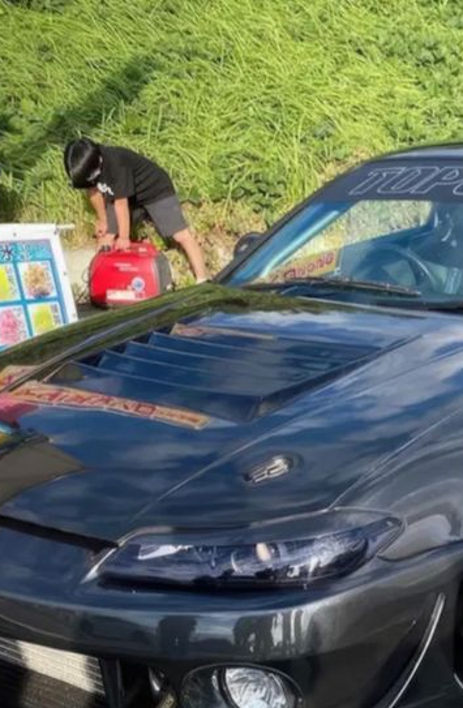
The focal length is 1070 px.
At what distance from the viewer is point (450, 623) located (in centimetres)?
217

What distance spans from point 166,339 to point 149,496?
0.88 meters

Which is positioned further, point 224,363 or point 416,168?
point 416,168

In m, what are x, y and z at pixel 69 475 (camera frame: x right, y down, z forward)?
(-0.34, 0.26, 2.30)

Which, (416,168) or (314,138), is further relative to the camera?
(314,138)

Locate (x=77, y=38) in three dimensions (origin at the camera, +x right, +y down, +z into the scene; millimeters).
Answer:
(-1470, -3019, 10510)

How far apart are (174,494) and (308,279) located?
58.3 inches

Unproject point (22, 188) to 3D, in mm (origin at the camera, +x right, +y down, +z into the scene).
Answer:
(-1642, -1301, 8611)

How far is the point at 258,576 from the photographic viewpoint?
2.04 metres

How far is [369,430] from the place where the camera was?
92.4 inches

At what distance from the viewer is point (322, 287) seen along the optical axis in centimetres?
343

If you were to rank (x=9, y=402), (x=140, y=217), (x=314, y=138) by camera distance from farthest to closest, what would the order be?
(x=314, y=138) → (x=140, y=217) → (x=9, y=402)

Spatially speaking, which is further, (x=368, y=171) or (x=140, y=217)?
(x=140, y=217)

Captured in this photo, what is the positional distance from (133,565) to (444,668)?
68cm

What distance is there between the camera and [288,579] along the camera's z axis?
204 cm

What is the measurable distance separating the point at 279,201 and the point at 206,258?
3.04ft

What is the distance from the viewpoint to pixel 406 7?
1267 centimetres

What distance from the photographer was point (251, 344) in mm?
2896

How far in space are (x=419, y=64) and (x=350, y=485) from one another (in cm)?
1023

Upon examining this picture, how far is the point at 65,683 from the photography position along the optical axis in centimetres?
215

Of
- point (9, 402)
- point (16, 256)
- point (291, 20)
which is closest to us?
point (9, 402)

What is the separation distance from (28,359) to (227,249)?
5910mm

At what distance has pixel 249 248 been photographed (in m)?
3.90
